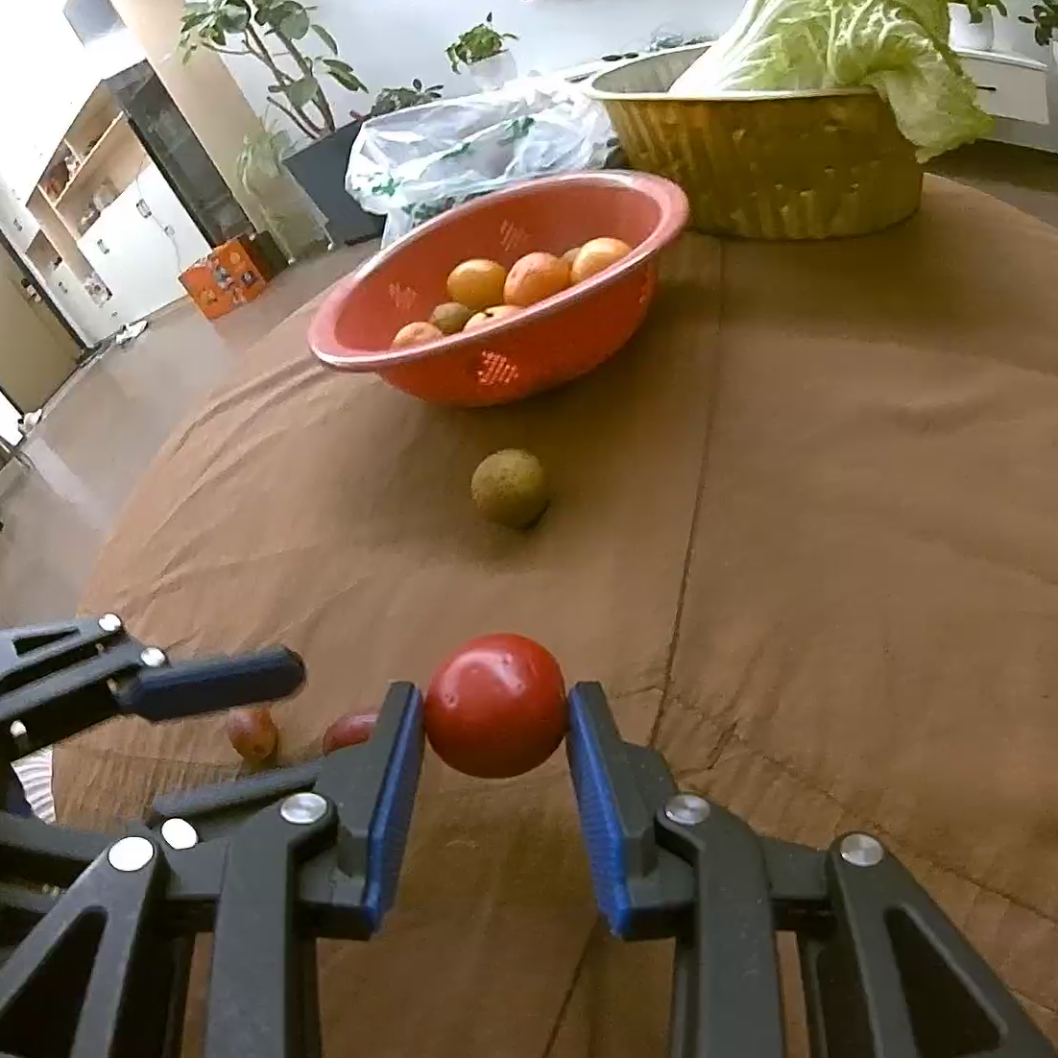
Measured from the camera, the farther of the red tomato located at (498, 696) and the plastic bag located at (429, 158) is the plastic bag.
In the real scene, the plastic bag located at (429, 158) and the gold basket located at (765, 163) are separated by 210 millimeters, point to point.
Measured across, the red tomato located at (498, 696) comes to 28 millimeters.
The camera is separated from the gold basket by 237 millimeters.
